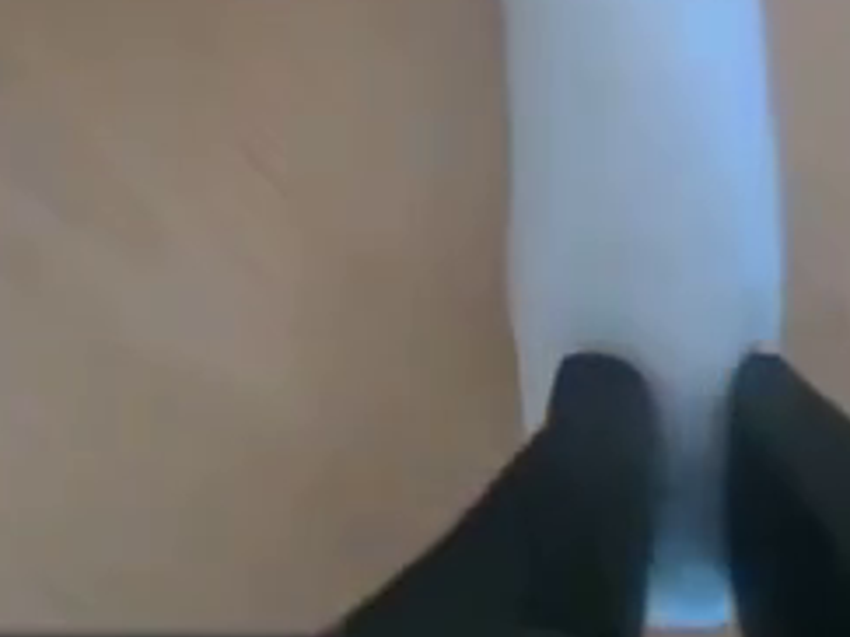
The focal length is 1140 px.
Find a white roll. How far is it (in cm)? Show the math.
Location: (645, 201)
Endpoints: (511, 213), (776, 201)
Span in pixels = sqrt((776 - 511)^2 + (213 - 201)^2) = 265 px
Real span: about 2.8 cm
Depth = focal length * real span / span in pixels = 1140 * 2.8 / 265 = 12.0 cm
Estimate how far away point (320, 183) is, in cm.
12.3
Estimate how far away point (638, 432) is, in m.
0.09
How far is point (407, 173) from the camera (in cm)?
12.3
